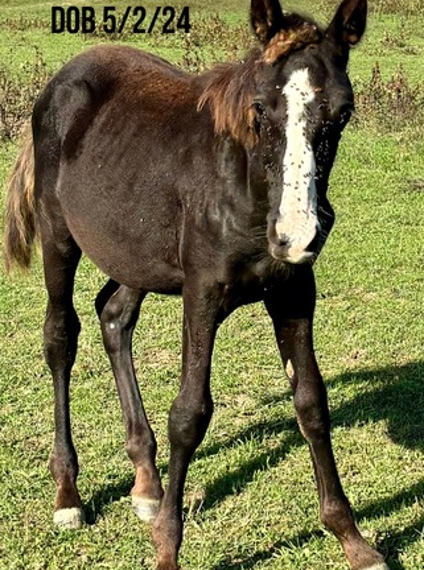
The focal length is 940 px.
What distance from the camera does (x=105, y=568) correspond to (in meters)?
3.80

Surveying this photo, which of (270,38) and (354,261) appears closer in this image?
(270,38)

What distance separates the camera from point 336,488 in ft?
12.2

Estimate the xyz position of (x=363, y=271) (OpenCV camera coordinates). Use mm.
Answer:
(1225, -112, 7572)

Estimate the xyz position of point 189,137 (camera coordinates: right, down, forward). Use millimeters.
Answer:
(-87, -574, 3680)

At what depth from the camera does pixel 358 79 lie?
602 inches

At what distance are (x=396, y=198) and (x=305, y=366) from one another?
619cm

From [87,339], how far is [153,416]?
135cm

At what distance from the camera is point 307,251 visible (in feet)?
9.26

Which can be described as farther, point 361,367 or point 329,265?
point 329,265

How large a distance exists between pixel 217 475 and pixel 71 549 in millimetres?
866

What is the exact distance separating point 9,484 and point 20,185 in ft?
4.93

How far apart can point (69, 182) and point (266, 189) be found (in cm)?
132

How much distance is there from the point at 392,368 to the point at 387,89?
822cm

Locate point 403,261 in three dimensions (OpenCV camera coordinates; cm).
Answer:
(158, -19, 774)

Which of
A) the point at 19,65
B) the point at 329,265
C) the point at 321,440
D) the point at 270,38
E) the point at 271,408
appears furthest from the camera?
the point at 19,65

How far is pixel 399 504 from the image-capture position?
4201 mm

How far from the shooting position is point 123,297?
4.78m

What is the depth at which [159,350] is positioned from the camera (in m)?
6.23

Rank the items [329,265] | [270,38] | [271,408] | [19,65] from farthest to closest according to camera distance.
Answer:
1. [19,65]
2. [329,265]
3. [271,408]
4. [270,38]

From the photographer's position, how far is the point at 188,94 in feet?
13.0

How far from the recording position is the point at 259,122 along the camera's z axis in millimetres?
3124

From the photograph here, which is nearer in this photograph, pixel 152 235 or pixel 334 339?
pixel 152 235
